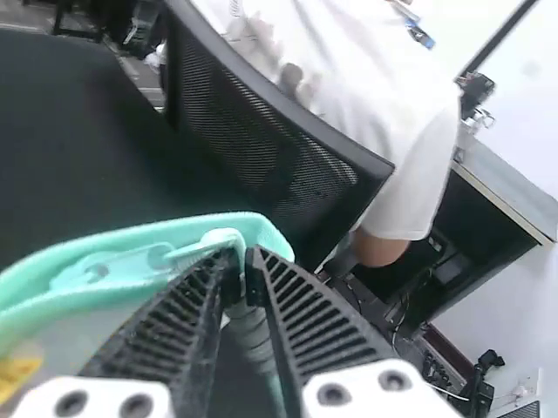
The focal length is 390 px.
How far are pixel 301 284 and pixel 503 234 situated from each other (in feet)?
5.13

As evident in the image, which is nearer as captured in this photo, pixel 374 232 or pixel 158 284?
pixel 158 284

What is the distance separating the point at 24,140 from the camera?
43.2 centimetres

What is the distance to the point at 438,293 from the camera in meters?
1.74

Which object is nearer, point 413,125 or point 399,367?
point 399,367

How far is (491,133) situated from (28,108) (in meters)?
1.62

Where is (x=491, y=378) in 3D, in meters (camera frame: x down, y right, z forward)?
(0.688, 0.852, 1.560)

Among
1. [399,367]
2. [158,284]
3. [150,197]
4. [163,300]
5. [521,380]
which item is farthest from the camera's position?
[521,380]

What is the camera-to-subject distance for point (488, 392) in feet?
4.59

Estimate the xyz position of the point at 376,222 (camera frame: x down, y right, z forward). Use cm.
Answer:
(2.6, 14.7, 57.6)

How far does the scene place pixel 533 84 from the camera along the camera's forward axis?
1.47 m

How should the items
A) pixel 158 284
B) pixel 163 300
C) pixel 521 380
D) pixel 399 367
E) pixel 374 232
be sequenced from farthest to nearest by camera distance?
pixel 521 380 → pixel 374 232 → pixel 158 284 → pixel 163 300 → pixel 399 367

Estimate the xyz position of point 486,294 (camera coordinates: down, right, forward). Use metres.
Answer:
(0.362, 0.846, 1.585)

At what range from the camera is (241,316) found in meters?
0.15

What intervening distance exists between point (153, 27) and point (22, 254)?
2.02 metres

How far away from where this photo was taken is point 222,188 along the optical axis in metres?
0.55

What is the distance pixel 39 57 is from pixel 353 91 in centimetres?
43.9

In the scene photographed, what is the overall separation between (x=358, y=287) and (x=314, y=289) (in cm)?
173.0

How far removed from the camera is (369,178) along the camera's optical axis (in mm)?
477

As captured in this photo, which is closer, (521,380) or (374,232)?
(374,232)

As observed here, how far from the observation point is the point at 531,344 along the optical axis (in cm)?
150.4

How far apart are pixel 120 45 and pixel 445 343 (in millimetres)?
2168

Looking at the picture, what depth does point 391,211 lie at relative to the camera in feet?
1.82
